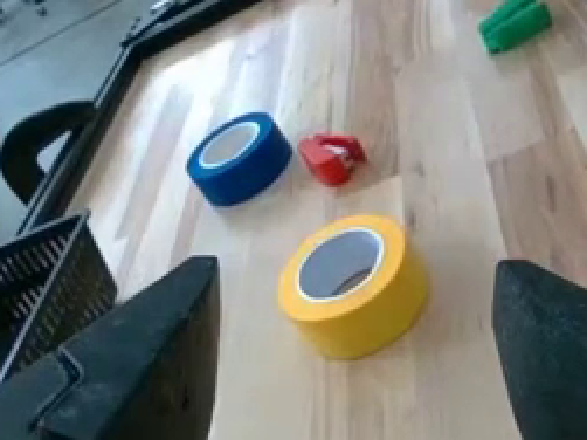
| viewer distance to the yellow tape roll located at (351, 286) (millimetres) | 318 |
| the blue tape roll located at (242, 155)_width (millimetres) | 58 |
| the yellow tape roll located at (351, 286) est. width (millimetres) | 54 |
